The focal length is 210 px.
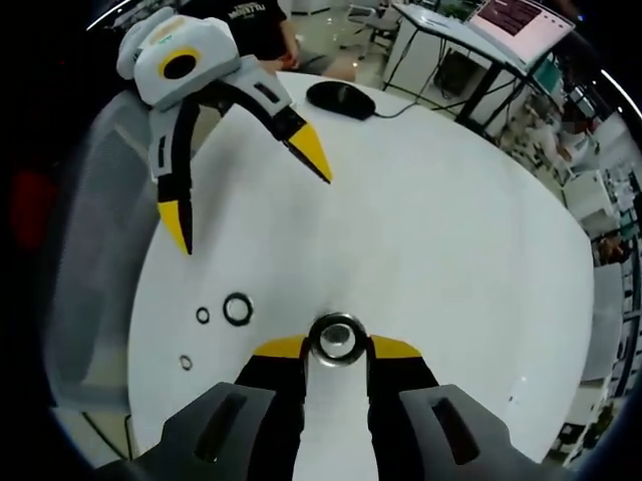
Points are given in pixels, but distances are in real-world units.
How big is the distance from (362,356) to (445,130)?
37.6 cm

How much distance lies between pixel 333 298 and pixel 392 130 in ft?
0.836

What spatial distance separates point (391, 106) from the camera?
11.69 inches

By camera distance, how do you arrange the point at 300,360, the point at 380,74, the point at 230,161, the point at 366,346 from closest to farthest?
the point at 300,360
the point at 366,346
the point at 230,161
the point at 380,74

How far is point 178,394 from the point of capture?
0.157 meters

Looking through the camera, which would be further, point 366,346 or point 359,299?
point 359,299

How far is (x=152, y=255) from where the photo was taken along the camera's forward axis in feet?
0.655

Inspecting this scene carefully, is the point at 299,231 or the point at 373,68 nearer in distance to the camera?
the point at 299,231

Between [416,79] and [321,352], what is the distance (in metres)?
1.880

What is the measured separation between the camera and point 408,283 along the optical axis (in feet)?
0.720

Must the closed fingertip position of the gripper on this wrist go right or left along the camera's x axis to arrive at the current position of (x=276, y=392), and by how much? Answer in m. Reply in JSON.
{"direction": "left", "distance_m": 0.021}

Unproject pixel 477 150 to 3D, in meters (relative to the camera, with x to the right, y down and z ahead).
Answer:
(0.277, -0.175, 0.296)

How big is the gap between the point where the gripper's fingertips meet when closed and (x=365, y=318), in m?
0.088

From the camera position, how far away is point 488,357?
20.0cm

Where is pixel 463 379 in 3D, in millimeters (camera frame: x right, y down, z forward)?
(173, 174, 191)

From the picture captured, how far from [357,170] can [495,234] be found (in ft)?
0.750

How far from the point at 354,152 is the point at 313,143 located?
0.133 meters

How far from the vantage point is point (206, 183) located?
23.0cm

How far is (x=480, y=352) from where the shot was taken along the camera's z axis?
0.663 feet

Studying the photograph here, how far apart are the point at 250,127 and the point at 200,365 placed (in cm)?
31.5

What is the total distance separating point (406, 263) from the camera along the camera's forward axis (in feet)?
0.740

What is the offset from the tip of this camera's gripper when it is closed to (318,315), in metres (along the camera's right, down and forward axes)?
(-0.015, 0.008, 0.078)

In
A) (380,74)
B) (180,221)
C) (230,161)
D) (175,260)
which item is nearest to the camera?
(180,221)

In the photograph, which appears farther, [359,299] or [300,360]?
[359,299]

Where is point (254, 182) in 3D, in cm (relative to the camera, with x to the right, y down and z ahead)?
(-8.9, -7.4, 23.5)

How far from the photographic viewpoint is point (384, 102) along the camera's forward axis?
0.978 ft

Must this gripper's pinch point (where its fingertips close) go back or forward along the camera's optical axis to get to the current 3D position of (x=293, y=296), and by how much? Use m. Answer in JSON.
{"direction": "forward", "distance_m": 0.080}
